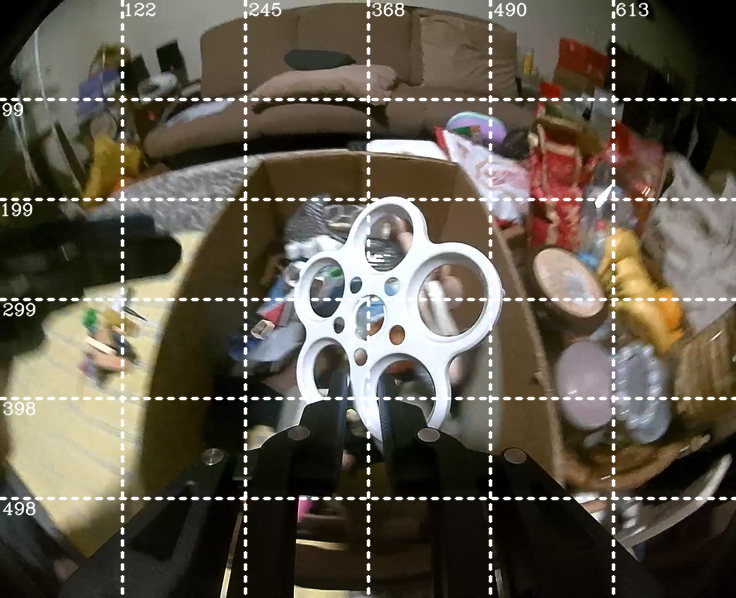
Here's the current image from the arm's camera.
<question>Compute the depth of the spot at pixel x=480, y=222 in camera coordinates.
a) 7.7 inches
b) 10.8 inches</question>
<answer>a)</answer>
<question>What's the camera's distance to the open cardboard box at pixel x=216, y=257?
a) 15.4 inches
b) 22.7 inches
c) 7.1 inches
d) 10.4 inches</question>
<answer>c)</answer>
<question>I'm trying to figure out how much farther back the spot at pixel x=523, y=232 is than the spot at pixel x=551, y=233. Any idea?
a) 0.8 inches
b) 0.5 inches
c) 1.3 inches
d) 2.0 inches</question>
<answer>d)</answer>
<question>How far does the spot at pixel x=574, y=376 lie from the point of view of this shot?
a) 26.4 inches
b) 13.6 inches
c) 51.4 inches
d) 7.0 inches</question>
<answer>d)</answer>
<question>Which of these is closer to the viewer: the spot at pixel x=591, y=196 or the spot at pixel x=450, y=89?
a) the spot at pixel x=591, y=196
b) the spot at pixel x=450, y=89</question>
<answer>a)</answer>
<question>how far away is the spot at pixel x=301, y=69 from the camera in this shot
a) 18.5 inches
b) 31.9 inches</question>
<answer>b)</answer>
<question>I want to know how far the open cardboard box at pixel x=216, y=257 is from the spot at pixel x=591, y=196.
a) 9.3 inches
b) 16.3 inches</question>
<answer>b)</answer>
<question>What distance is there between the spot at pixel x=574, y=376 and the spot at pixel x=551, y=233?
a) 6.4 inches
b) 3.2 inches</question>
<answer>a)</answer>
